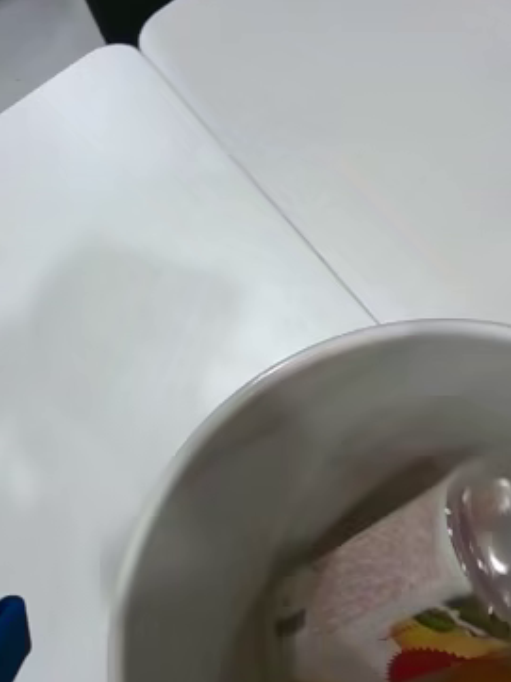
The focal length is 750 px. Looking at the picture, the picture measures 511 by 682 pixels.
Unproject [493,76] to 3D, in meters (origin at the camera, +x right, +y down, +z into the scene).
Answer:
(0.188, -0.209, 0.592)

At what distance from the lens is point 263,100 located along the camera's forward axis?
638 millimetres

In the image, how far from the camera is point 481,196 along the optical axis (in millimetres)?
545

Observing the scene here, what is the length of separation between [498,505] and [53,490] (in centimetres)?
37.1

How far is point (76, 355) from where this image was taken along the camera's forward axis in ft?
1.88

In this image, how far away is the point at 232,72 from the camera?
662 mm

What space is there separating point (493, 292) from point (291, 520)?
256 mm

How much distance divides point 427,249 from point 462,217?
37 millimetres

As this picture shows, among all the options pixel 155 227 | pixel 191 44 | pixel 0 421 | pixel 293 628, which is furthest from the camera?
pixel 191 44

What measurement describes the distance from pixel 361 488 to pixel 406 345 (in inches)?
4.37

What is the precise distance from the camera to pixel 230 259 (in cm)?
57.6

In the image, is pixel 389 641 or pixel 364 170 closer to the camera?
pixel 389 641

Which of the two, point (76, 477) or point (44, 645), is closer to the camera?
point (44, 645)

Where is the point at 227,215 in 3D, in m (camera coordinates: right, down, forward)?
(-0.021, -0.097, 0.595)

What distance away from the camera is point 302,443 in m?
0.30

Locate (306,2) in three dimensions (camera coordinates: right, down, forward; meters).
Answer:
(0.046, -0.299, 0.677)

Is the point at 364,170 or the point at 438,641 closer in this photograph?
the point at 438,641

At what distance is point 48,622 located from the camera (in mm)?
485

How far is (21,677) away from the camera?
473 mm

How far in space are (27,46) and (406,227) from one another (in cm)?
178.7

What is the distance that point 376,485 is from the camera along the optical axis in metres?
0.35

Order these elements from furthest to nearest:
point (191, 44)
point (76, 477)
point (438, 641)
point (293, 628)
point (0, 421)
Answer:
point (191, 44) → point (0, 421) → point (76, 477) → point (293, 628) → point (438, 641)

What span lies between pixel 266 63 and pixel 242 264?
0.20 metres
